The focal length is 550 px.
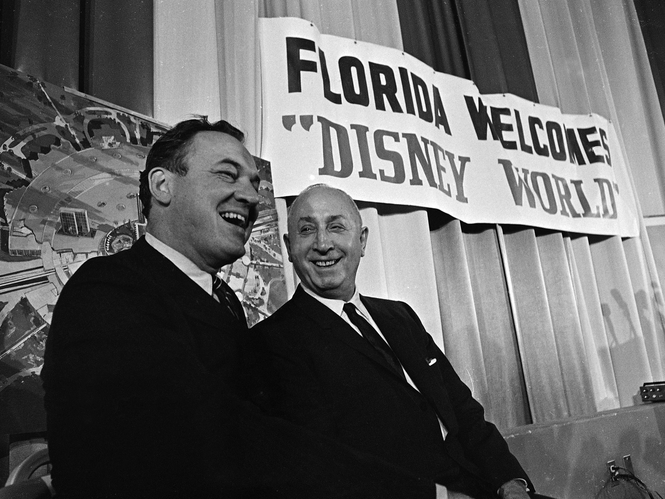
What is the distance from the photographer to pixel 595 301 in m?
2.95

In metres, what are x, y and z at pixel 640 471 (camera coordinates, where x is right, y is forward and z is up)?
(1.26, 2.24, -0.91)

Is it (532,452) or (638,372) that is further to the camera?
(638,372)

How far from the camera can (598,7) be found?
3.51 meters

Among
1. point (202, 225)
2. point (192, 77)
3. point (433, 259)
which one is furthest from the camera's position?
point (433, 259)

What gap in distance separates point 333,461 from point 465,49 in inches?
92.9

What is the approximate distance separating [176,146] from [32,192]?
325 millimetres

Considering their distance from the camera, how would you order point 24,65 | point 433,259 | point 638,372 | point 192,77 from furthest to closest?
1. point 638,372
2. point 433,259
3. point 192,77
4. point 24,65

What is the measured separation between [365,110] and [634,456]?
180 centimetres

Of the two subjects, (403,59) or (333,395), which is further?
(403,59)

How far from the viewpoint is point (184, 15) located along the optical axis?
191 cm

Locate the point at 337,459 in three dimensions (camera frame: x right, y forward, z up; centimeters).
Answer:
(1, 115, -44)

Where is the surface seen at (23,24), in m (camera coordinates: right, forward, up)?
(-0.85, 1.51, 0.62)

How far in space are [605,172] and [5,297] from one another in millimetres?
2951

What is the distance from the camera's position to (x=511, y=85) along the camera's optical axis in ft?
9.66

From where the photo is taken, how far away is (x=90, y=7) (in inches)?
66.4

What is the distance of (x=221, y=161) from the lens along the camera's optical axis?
125 cm

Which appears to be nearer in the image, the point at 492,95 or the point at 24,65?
the point at 24,65

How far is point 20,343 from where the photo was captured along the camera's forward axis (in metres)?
1.13

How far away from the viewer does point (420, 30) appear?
2711mm

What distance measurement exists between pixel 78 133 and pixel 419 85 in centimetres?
162

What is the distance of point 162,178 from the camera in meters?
1.23

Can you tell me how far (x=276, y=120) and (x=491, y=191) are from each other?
115 cm
